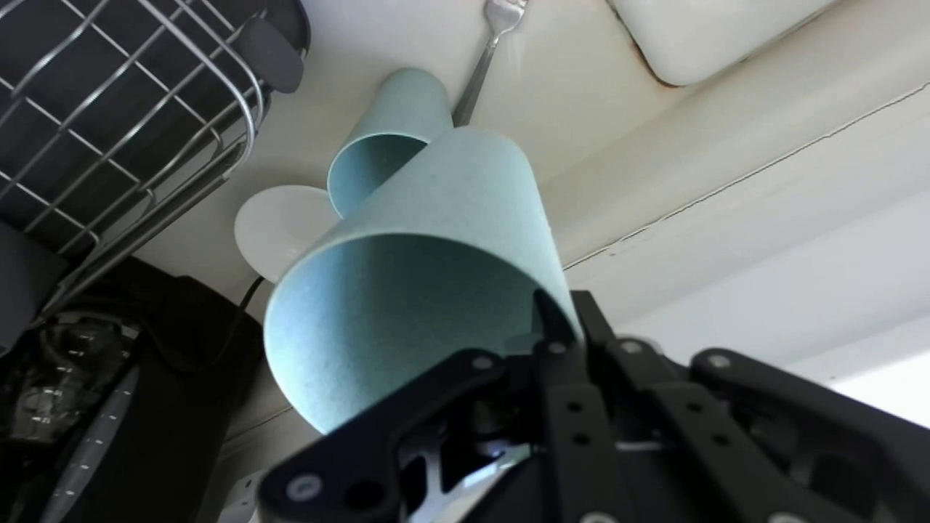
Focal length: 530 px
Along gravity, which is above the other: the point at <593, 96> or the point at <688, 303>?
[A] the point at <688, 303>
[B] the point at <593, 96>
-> [A] the point at <688, 303>
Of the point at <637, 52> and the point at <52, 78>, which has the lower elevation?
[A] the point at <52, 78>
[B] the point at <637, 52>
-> [B] the point at <637, 52>
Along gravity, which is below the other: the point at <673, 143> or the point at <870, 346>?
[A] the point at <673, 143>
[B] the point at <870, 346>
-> [A] the point at <673, 143>
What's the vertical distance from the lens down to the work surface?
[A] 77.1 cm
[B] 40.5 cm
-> [B] 40.5 cm
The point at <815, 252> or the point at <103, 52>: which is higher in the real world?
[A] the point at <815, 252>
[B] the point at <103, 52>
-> [A] the point at <815, 252>
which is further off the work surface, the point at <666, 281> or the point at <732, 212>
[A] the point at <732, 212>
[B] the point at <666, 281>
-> [B] the point at <666, 281>
